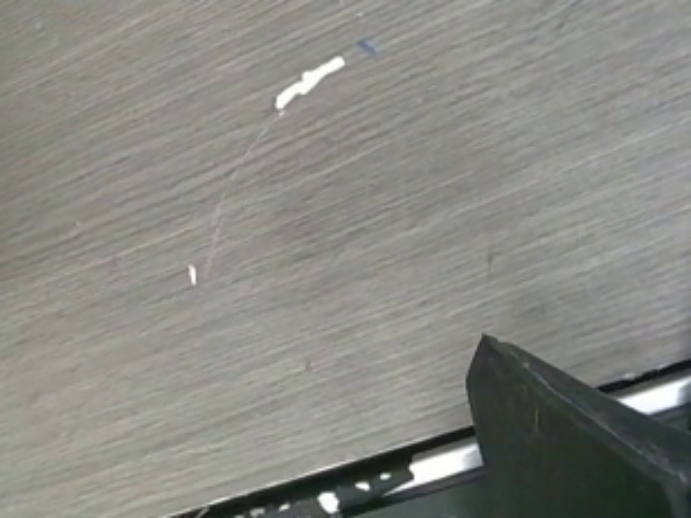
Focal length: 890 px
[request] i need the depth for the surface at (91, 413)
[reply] 37.7 centimeters
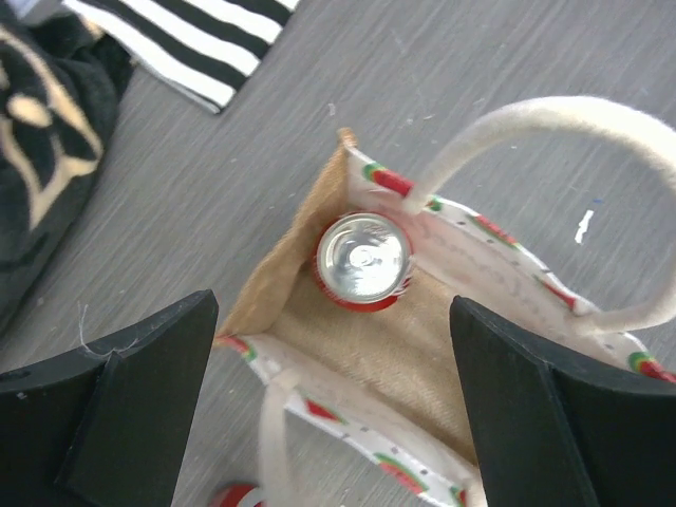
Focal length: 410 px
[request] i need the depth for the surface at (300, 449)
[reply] 34.2 centimeters
